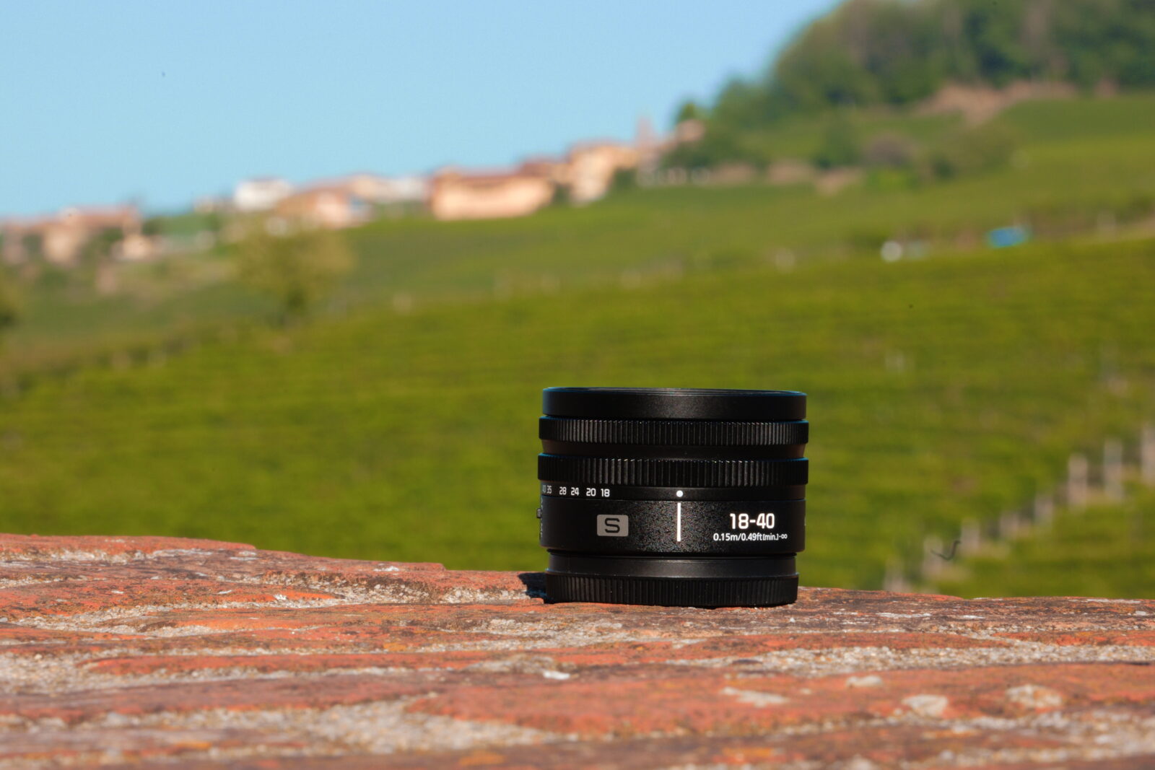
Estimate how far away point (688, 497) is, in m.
1.579
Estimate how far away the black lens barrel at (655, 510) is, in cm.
160.5
